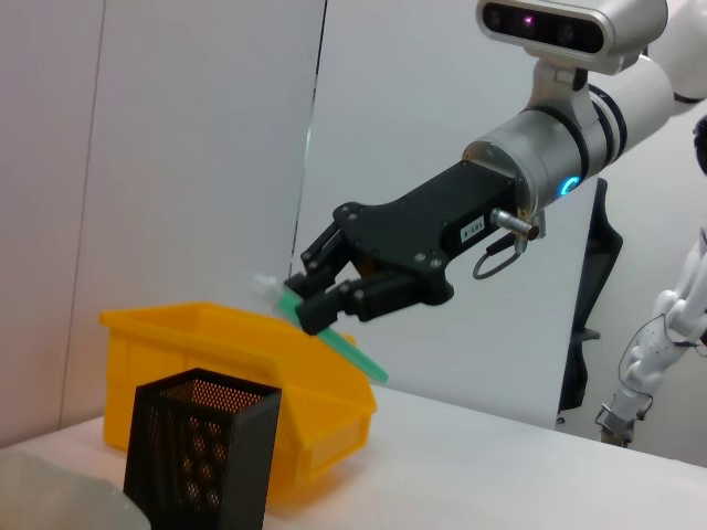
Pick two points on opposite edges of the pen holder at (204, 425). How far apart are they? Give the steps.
Actual size ≈ 9.6 cm
Edge pixels: (130, 443), (271, 462)
Apparent size = √((271 − 130)² + (462 − 443)²) = 142 px
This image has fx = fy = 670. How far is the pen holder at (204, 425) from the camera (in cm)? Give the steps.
Distance = focal length × actual size ÷ apparent size = 670 × 9.6 ÷ 142 = 45.3 cm
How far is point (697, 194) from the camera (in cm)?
246.5
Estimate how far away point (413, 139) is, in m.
0.92
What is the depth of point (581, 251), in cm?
85.9
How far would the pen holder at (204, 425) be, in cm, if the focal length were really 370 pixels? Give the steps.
Distance = focal length × actual size ÷ apparent size = 370 × 9.6 ÷ 142 = 25.0 cm
